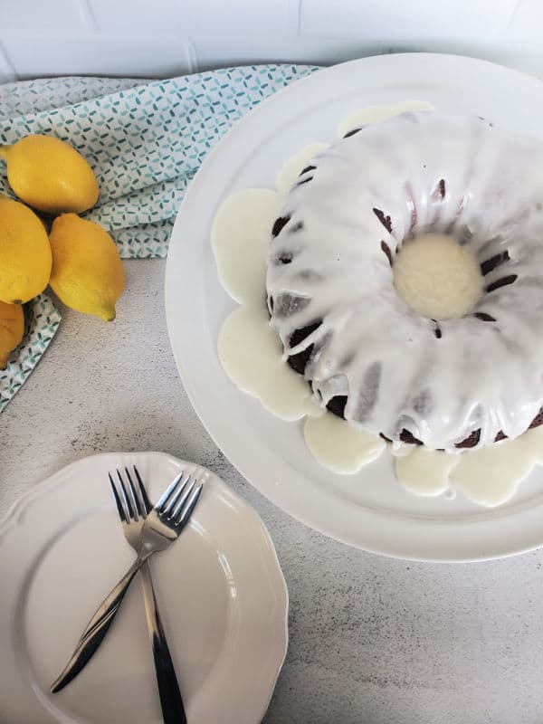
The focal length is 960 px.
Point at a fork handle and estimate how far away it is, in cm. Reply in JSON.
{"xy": [96, 629], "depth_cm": 64.4}
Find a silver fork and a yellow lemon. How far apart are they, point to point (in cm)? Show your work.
Silver fork: pixel (150, 543), depth ~ 66.1 cm
Yellow lemon: pixel (85, 266), depth ~ 69.5 cm
Gap across the image ~ 20.0 cm
Depth gap = 69.5 - 66.1 = 3.4 cm
Distance = sqrt(gap across the image**2 + depth gap**2) = sqrt(20.0**2 + 3.4**2) = 20.3 cm
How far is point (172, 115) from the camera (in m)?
0.780
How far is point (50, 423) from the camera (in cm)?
72.4
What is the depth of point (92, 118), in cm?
76.8
